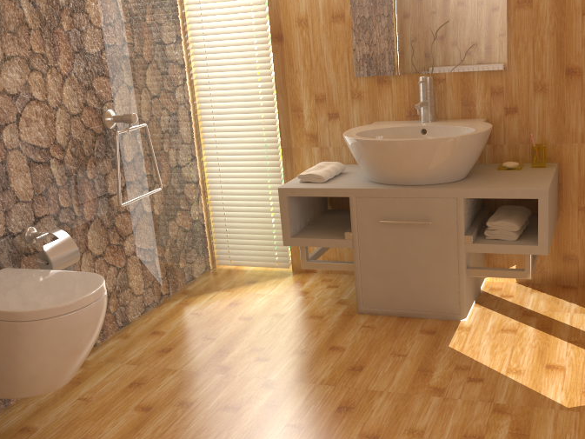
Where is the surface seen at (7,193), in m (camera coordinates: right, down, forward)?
(-1.01, -0.09, 2.78)

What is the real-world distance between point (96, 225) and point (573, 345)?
6.48 feet

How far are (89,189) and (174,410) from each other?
104cm

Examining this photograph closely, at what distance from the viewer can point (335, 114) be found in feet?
12.2

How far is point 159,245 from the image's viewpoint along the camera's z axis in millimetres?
3688

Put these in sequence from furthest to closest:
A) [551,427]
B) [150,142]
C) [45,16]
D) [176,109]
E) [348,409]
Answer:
[176,109]
[150,142]
[45,16]
[348,409]
[551,427]

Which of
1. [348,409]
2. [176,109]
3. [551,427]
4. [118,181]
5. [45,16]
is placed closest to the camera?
[551,427]

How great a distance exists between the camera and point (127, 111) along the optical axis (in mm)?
3437

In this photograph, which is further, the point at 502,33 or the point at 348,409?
the point at 502,33

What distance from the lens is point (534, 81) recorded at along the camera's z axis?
3.32 metres

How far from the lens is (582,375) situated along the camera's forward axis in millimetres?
2660

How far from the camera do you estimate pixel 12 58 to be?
2.79 metres

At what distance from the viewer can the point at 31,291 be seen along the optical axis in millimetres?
2473

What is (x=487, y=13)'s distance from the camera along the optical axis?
332 centimetres

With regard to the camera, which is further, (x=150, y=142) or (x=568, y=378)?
(x=150, y=142)

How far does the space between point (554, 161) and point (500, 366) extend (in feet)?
3.51

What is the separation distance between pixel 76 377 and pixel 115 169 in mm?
903

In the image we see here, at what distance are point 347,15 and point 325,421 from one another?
192cm

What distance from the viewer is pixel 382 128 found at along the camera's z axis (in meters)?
3.45

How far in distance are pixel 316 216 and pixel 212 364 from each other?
1.01 m

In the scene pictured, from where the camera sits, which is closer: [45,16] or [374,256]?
[45,16]

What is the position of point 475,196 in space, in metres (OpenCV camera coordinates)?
(0.73, -0.09, 3.05)

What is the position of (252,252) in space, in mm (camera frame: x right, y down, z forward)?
(-212, 176, 4104)
